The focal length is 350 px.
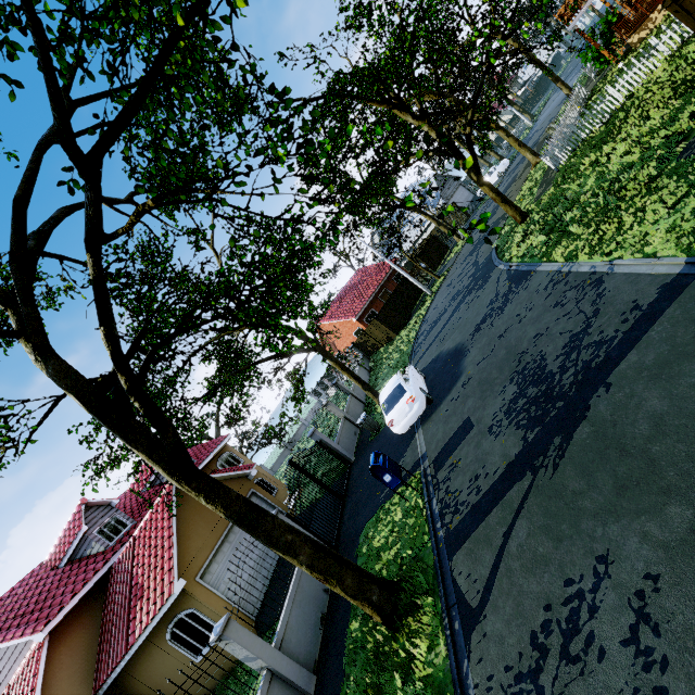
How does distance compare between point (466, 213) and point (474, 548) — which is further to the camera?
point (466, 213)

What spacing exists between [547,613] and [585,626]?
52cm

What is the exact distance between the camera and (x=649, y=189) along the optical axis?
852 centimetres

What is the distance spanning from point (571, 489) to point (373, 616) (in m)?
4.58

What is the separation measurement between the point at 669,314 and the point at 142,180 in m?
8.87

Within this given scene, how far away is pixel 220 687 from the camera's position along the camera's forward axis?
1200 cm

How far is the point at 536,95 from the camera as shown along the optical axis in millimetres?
61656

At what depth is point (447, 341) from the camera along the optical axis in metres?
15.9

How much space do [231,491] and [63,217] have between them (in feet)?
27.1

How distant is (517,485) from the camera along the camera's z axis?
6250 millimetres

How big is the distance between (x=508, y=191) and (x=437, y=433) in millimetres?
25258

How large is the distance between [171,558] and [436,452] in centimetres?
984

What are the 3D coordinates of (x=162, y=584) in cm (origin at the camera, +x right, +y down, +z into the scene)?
(-624, 800, 1172)

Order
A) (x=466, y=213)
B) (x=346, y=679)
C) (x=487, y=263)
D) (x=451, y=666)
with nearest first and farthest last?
(x=451, y=666) < (x=346, y=679) < (x=487, y=263) < (x=466, y=213)

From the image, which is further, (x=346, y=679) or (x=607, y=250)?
(x=607, y=250)

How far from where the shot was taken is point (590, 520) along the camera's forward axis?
466 cm

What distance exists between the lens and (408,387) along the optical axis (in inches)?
495

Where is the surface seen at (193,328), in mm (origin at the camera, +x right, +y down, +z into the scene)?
(-3100, -383, 7012)

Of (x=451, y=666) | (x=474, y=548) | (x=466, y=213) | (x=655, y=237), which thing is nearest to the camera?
(x=451, y=666)

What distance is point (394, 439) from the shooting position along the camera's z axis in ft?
44.3

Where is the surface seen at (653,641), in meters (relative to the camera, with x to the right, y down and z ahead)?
(2.95, 2.83, 3.35)

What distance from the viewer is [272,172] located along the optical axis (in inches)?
193

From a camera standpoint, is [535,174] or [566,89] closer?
[535,174]
